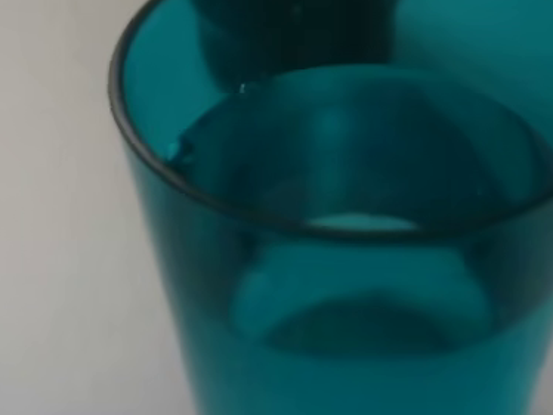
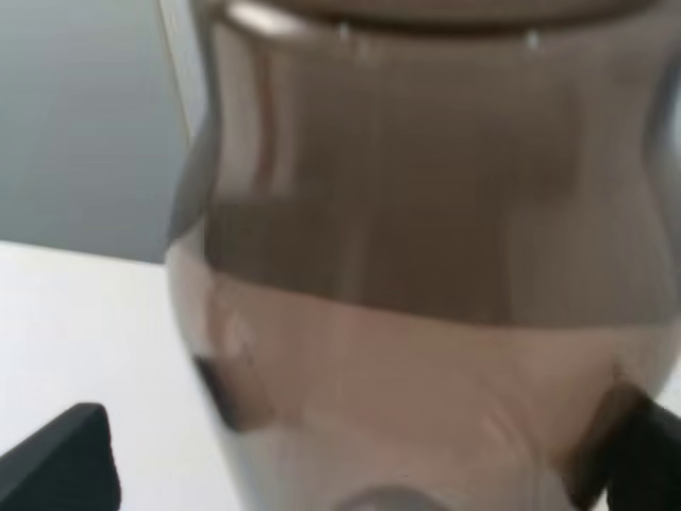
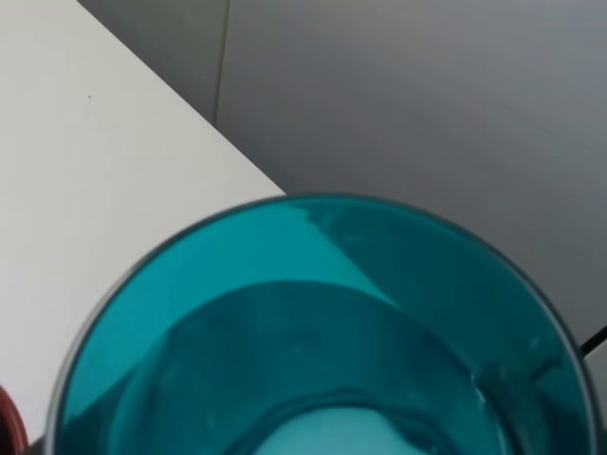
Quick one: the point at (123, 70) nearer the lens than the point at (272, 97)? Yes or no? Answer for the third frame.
Yes.
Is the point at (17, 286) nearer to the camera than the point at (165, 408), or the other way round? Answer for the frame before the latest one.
The point at (165, 408) sits closer.
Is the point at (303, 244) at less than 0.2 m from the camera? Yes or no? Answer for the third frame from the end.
Yes.
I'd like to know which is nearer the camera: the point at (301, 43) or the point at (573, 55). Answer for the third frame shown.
The point at (573, 55) is closest.
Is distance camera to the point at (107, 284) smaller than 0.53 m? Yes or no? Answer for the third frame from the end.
Yes.
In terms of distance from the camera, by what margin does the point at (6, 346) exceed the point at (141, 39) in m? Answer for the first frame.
Close to 0.087 m.
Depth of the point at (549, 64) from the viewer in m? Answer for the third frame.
I'd estimate 0.326 m.
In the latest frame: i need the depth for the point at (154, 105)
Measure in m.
Roughly 0.356 m from the viewpoint.
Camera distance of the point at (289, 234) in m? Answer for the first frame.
The point at (289, 234) sits about 0.106 m away.
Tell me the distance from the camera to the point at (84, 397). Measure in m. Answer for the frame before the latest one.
Approximately 0.264 m.
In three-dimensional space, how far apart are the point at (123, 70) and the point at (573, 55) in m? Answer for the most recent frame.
Roughly 0.264 m.
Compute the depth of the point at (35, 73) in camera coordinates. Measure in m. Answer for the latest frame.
Roughly 0.351 m.
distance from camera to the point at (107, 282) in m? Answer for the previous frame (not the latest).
That's 0.304 m.
